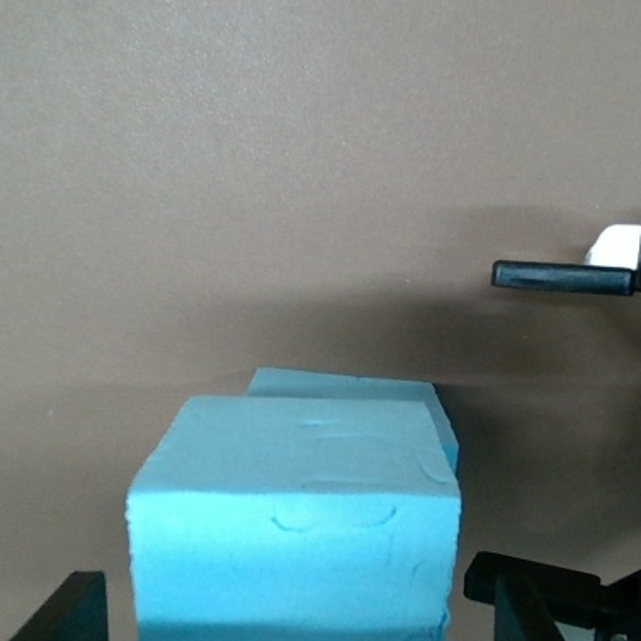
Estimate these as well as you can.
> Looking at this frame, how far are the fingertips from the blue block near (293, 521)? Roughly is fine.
5 cm.
